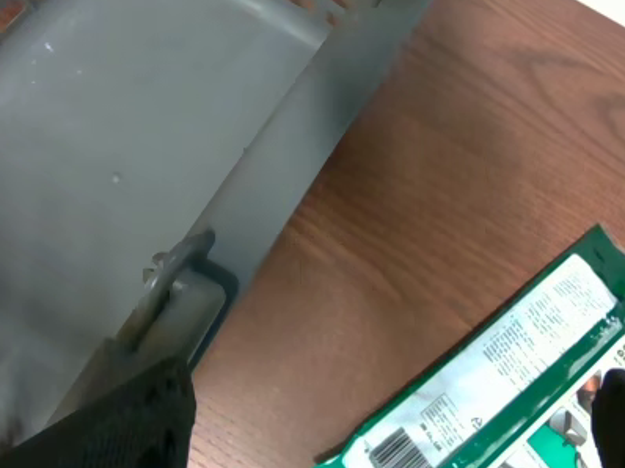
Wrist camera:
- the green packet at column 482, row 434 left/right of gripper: Right.
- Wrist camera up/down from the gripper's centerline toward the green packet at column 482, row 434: Down.
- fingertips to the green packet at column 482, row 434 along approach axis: 7 inches.
